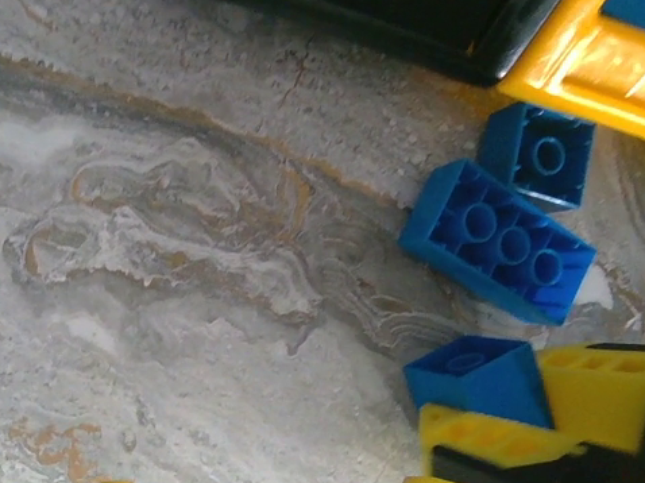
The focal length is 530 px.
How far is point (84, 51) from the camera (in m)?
0.166
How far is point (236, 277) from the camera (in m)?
0.183
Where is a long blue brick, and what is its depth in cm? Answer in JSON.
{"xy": [499, 242], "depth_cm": 18.1}
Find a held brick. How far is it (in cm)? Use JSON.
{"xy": [479, 378], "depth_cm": 17.3}
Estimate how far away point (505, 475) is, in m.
0.132
